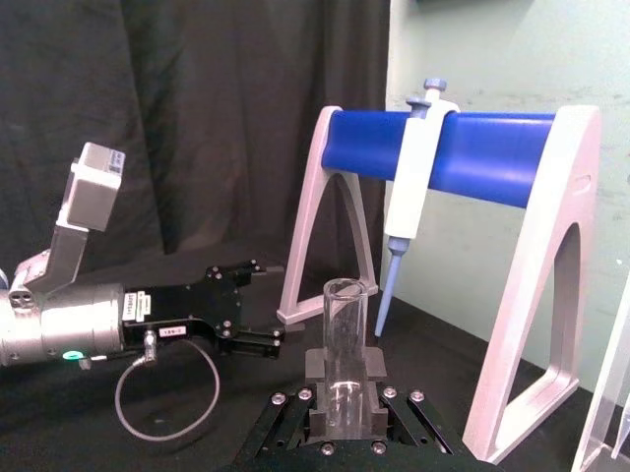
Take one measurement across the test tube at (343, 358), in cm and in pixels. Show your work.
Real size: about 1.4 cm
Endpoints: (325, 359), (364, 358)
Size in the image = sqrt((364 - 325)^2 + (359 - 358)^2) = 39 px
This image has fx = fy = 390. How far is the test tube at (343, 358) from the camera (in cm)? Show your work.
Depth = focal length * real size / size in the image = 390 * 1.4 / 39 = 14.0 cm
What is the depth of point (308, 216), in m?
0.492
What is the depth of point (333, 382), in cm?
14.3
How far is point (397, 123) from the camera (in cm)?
38.2
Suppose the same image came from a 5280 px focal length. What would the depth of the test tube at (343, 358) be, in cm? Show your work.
Depth = focal length * real size / size in the image = 5280 * 1.4 / 39 = 189.5 cm
